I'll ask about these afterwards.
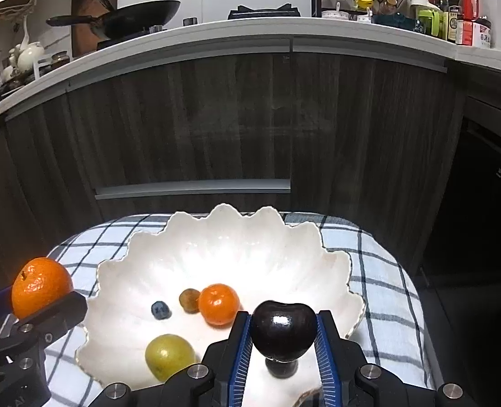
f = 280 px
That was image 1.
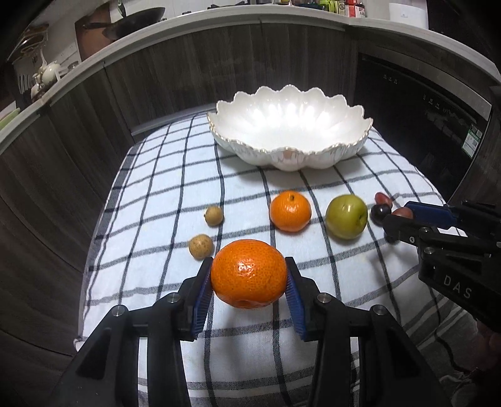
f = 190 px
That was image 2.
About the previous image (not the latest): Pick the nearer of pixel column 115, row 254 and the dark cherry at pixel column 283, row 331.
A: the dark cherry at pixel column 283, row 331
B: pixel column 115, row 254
A
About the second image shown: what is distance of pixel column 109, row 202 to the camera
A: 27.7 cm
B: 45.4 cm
A
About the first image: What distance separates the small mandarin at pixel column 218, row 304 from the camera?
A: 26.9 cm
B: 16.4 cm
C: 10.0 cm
A
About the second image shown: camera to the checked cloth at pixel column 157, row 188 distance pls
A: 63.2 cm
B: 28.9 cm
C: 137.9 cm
B
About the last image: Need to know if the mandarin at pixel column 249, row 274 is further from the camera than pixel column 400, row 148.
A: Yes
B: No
B
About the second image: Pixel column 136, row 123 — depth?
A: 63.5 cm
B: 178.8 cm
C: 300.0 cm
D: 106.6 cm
A
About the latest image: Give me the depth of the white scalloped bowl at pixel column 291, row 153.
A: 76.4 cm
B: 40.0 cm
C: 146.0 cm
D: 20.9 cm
D
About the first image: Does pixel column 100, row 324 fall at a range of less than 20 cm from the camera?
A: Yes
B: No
B
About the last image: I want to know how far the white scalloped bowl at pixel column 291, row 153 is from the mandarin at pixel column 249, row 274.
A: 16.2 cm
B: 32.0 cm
A
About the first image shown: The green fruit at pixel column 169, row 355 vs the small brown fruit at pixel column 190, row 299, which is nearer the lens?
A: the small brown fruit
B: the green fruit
B
